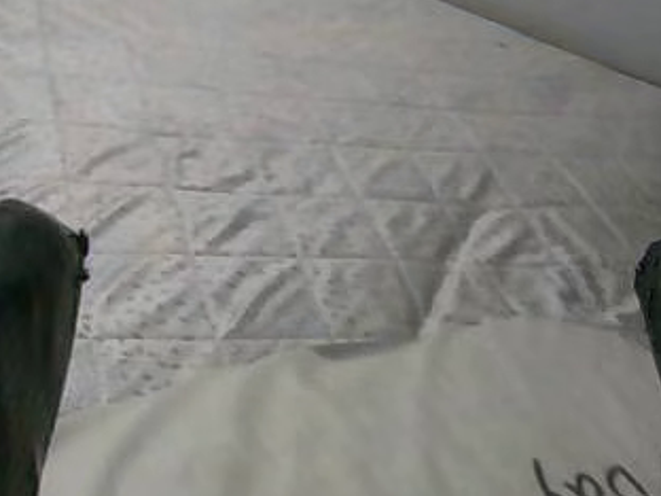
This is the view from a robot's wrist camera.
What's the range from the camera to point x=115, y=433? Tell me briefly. Its depth is about 39.0 cm.
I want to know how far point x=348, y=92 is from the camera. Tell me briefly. Its depth is about 100.7 cm.
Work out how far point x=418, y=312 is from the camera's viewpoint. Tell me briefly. I'd estimate 73.3 cm.
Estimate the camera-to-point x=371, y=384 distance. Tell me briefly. It's 44.4 cm away.
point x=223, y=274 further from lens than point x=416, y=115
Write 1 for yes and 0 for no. 0
